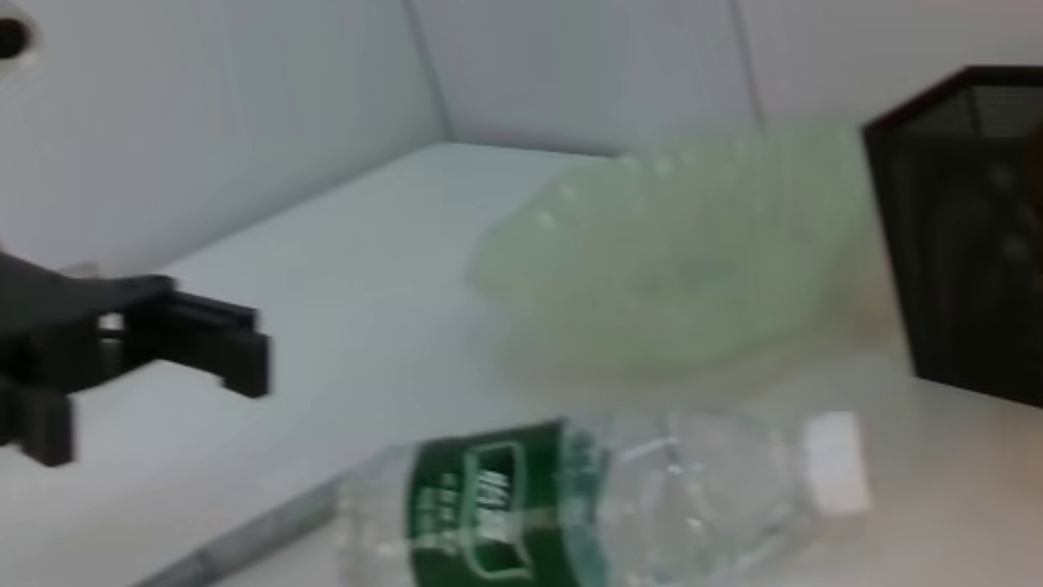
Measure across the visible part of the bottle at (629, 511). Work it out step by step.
Physical size ≈ 17.5 cm
Edges: (338, 536), (868, 492)
Size in pixels = √((868 - 338)² + (536 - 492)²) = 532 px
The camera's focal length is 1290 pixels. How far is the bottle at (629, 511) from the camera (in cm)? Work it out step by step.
Depth = focal length · physical size / size in pixels = 1290 · 17.5 / 532 = 42.4 cm
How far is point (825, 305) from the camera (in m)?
0.589
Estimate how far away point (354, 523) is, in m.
0.434
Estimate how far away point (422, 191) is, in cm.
96.9
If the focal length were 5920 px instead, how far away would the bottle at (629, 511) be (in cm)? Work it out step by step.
Depth = focal length · physical size / size in pixels = 5920 · 17.5 / 532 = 194.7 cm
